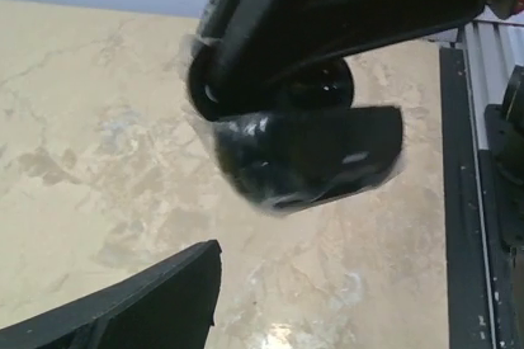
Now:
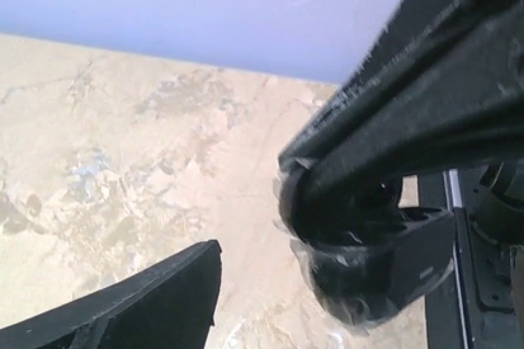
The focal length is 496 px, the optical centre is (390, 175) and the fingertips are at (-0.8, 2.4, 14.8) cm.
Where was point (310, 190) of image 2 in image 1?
[216, 71]
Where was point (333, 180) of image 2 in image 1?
[233, 55]
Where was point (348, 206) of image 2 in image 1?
[278, 98]
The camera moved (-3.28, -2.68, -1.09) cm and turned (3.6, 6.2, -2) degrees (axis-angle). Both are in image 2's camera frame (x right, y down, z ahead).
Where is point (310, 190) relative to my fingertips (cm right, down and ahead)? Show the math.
In image 1: (216, 71)
Lens distortion: small
Without the rotation = (216, 71) rotated by (-3.6, -6.2, 2) degrees = (159, 92)
Parallax in x = 159 − 310 = -151 px
Pixels from centre = 159 − 390 = -231 px
Depth = (focal length × move right − pixels from centre × move ahead) ÷ parallax = (496 × (-3.28) − (-231) × (-1.09)) ÷ (-151) = (-1626.88 − 251.79) ÷ (-151) = -1878.67 ÷ (-151) = 12.4 cm
Right of the camera = (x − centre x) × depth ÷ focal length = (310 − 390) × 12.4 ÷ 496 = -2.0 cm
Down from the camera = (y − centre y) × depth ÷ focal length = (190 − 175) × 12.4 ÷ 496 = 0.4 cm
Offset = (right, down, depth) − fingertips = (-2.0, 0.4, 12.4) − (-0.8, 2.4, 14.8) = (-1.2, -2.0, -2.4) cm
If I closed now, would that point be between the fingertips? no
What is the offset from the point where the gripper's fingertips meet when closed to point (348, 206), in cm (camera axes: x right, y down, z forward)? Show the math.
In image 1: (278, 98)
Lens distortion: small
Without the rotation = (278, 98) rotated by (-3.6, -6.2, 2) degrees = (223, 123)
Parallax in x = 223 − 348 = -125 px
Pixels from centre = 223 − 390 = -167 px
Depth = (focal length × move right − pixels from centre × move ahead) ÷ parallax = (496 × (-3.28) − (-167) × (-1.09)) ÷ (-125) = (-1626.88 − 182.03) ÷ (-125) = -1808.91 ÷ (-125) = 14.5 cm
Right of the camera = (x − centre x) × depth ÷ focal length = (348 − 390) × 14.5 ÷ 496 = -1.2 cm
Down from the camera = (y − centre y) × depth ÷ focal length = (206 − 175) × 14.5 ÷ 496 = 0.9 cm
Offset = (right, down, depth) − fingertips = (-1.2, 0.9, 14.5) − (-0.8, 2.4, 14.8) = (-0.4, -1.5, -0.3) cm
If I closed now, would that point be between the fingertips? maybe
